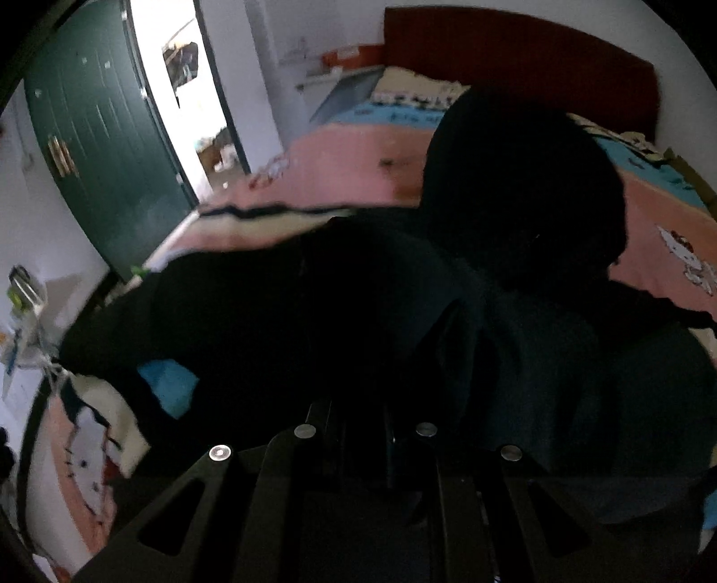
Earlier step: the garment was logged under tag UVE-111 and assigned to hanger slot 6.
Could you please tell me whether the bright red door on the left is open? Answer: It's open, but it's dark green.
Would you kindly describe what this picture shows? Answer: A dim bedroom with a large dark fabric item, which looks like a hooded garment, held up in front of a bed with cartoon-patterned bedding, and an open door on the left.
Say the depth of the garment at (516, 215). A rough figure will do. Reply in plain English. Answer: 244 mm, roughly.
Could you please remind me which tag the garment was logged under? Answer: The garment was logged under tag UVE-111.
Which is the closer of the two, the spot at pixel (134, 224) or the spot at pixel (229, 251)? Reply in plain English. Answer: It looks like the spot at pixel (229, 251) is nearer.
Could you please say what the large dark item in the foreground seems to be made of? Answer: It seems to be made of soft fabric.
